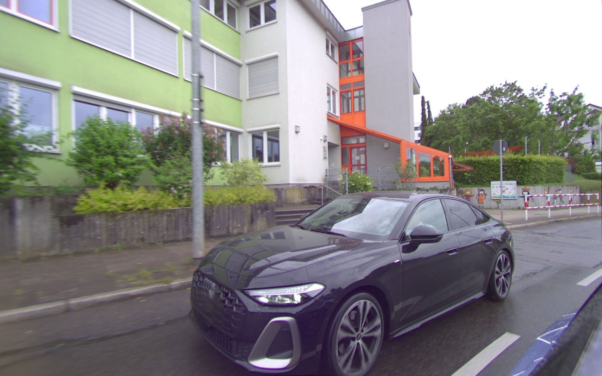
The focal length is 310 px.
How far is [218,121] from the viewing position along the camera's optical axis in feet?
45.5

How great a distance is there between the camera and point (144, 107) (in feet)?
34.8

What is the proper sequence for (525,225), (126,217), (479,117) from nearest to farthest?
(126,217) → (525,225) → (479,117)

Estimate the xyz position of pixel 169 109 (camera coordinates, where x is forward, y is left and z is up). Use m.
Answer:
(11.61, 4.75, 2.68)

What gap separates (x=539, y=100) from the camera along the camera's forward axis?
3901 cm

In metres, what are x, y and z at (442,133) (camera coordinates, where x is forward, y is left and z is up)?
(52.84, -24.71, 8.39)

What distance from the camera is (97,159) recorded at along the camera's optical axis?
7207 millimetres

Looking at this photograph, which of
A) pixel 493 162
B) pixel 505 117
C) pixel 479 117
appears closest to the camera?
pixel 493 162

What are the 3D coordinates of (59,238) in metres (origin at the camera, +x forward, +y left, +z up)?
(6.00, 4.58, -1.01)

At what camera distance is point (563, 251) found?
712 centimetres

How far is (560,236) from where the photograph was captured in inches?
363

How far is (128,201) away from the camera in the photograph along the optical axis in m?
6.84

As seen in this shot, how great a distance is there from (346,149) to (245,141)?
871 centimetres

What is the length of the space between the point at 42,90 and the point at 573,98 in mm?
45647

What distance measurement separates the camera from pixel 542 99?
39244 millimetres

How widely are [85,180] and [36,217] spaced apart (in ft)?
5.45

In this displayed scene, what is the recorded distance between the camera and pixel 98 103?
9399mm

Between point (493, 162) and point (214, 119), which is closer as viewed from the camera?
point (214, 119)

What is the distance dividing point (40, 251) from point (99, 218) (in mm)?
1061

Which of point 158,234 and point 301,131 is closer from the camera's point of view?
point 158,234

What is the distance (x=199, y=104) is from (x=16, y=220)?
3.92 metres

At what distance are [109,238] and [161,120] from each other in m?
4.10

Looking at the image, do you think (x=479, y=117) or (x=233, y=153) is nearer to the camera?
(x=233, y=153)
